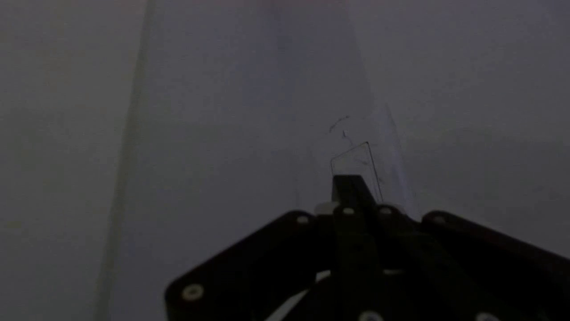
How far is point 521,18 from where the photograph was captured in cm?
18.0

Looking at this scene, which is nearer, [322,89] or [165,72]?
[165,72]

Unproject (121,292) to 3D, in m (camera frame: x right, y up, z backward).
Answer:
(-0.075, -0.059, -0.148)

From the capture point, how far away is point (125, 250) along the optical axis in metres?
0.157

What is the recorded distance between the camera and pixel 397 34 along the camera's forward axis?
0.782 ft

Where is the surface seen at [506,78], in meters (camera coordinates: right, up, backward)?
(0.118, 0.045, -0.175)

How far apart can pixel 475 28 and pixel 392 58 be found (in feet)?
0.176

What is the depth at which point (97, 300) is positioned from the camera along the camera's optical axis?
0.459 ft

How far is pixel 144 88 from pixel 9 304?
125mm

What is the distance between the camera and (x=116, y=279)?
0.488 ft

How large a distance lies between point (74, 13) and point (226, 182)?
128 mm

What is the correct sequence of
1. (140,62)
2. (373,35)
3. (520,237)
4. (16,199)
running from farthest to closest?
(373,35)
(140,62)
(520,237)
(16,199)

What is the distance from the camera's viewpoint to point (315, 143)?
0.267 m

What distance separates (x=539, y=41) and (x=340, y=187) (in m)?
0.131

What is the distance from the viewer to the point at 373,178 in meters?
0.215

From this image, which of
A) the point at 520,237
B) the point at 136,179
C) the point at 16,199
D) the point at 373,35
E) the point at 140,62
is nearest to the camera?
the point at 16,199

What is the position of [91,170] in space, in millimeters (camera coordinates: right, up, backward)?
(-94, -4, -157)

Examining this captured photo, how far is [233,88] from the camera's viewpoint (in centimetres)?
26.1

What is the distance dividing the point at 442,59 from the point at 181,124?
171 millimetres

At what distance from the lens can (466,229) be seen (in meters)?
0.114

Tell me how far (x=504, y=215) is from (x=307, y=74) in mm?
196

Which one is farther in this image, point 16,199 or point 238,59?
point 238,59

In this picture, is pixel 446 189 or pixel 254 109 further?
pixel 254 109
